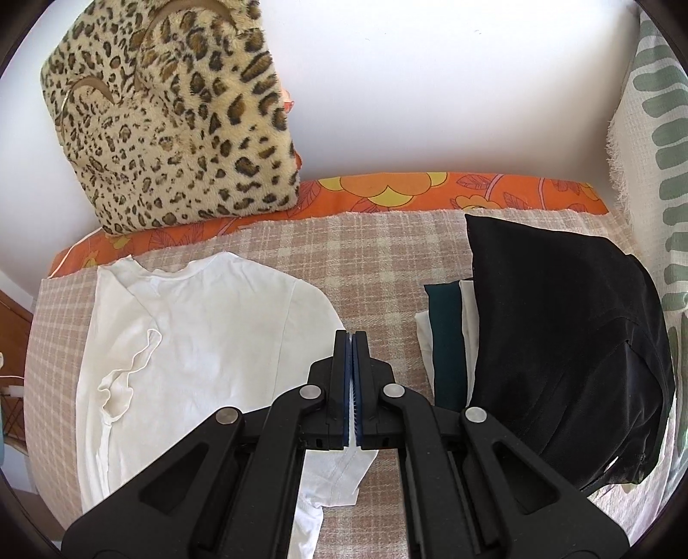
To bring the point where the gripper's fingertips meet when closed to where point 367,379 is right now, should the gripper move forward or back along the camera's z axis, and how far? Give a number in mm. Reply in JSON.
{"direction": "back", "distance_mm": 42}

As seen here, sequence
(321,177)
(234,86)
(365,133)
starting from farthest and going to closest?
(321,177) → (365,133) → (234,86)

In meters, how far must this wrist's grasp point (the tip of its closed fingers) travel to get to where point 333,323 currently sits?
0.086

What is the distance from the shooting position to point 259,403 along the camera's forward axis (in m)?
0.185

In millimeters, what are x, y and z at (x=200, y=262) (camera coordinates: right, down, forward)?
(-152, -8, 247)

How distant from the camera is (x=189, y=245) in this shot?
27.8cm

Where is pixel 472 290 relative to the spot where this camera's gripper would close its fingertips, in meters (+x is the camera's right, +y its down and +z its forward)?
(0.079, -0.024, 0.027)

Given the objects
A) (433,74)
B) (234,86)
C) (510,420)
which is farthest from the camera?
(433,74)

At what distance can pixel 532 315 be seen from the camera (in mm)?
121

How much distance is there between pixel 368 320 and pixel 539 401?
0.144 meters

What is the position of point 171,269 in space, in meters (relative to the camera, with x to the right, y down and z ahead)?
(-0.205, -0.001, 0.262)

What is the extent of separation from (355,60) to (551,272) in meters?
0.288

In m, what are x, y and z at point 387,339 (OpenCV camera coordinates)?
(0.033, 0.054, 0.203)

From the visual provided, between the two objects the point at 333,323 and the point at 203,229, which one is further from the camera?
the point at 203,229

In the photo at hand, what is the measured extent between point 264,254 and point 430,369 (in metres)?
0.185

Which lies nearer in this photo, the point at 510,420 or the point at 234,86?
the point at 510,420

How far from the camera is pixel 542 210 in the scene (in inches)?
10.29

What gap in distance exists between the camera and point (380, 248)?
24.5 centimetres

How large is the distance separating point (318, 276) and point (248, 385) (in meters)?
0.114

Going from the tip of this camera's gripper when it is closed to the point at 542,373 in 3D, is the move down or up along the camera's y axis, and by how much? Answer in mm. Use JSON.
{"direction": "down", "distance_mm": 20}

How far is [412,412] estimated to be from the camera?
2.74 inches

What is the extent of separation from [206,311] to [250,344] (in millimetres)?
62

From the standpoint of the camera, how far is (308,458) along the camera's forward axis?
0.161 metres

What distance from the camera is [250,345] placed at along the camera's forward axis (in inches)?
8.29

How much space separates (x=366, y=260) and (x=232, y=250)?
0.464 ft

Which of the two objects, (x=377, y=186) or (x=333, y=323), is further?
(x=377, y=186)

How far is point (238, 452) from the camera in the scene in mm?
61
